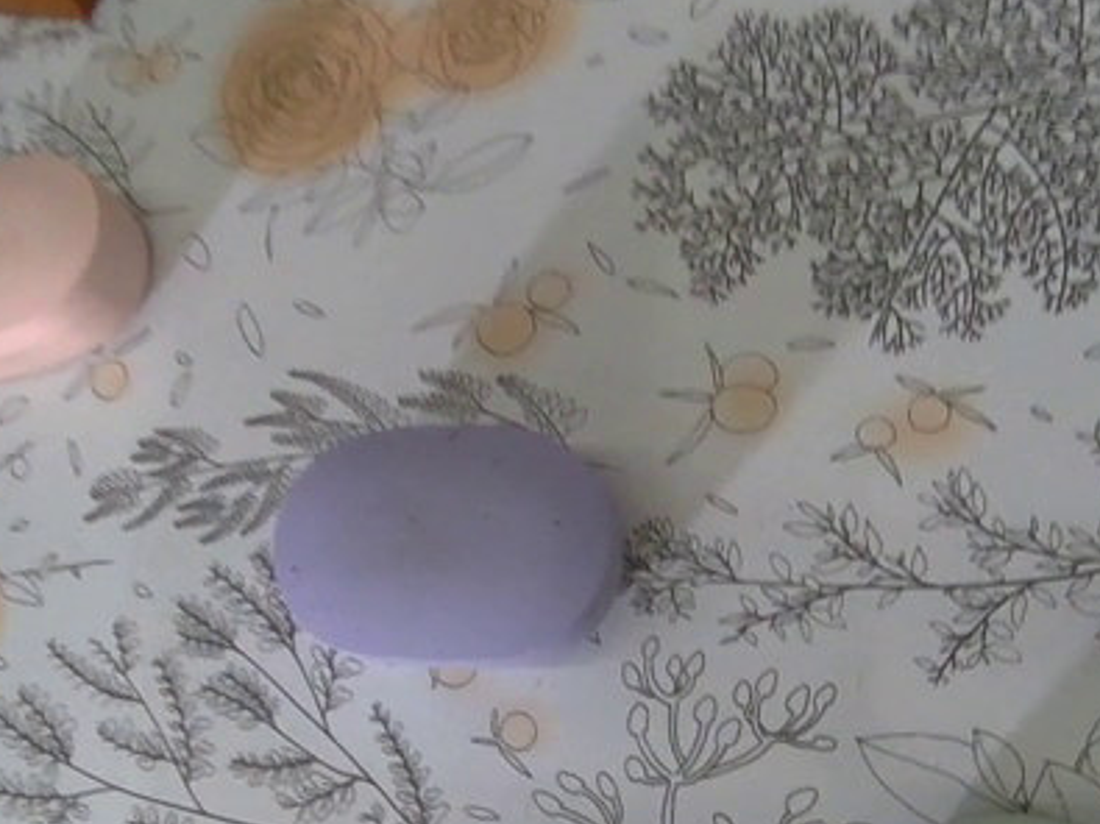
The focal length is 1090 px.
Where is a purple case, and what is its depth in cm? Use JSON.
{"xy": [435, 547], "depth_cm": 17.8}
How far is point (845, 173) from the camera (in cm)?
19.7
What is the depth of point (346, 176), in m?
0.230
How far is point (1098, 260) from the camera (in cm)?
18.0
